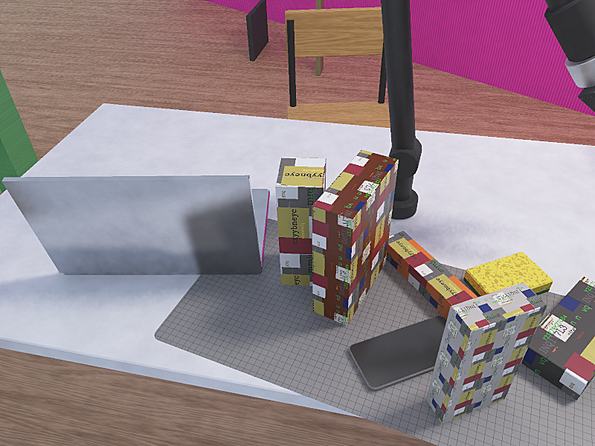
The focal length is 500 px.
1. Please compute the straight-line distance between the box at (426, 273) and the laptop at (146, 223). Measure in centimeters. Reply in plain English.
About 43.0 cm.
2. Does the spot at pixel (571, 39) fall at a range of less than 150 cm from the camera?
yes
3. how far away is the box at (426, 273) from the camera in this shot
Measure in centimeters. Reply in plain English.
Roughly 76.8 cm from the viewpoint.
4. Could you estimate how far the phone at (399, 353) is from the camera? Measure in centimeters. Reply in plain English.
I'd estimate 69.1 cm.
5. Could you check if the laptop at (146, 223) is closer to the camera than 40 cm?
no
